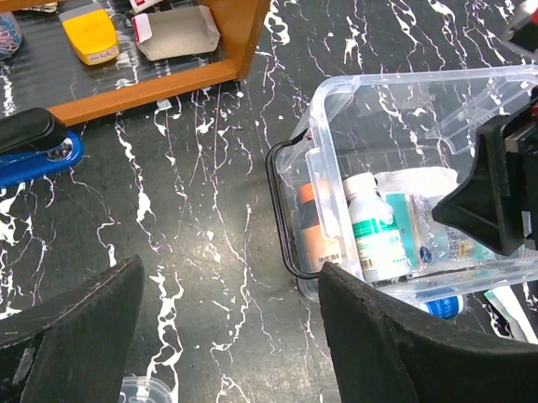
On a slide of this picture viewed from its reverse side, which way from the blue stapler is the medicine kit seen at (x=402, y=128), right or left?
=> left
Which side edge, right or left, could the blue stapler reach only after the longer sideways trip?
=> right
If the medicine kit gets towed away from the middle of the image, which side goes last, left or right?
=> left
